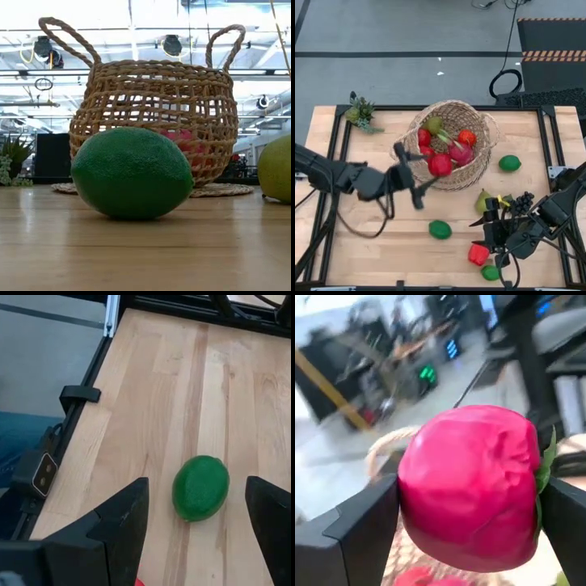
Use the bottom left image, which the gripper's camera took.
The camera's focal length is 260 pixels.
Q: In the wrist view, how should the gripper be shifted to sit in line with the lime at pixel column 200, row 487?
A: right 2.3 cm / down 10.1 cm
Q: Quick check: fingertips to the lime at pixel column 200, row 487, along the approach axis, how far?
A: approximately 17.1 cm
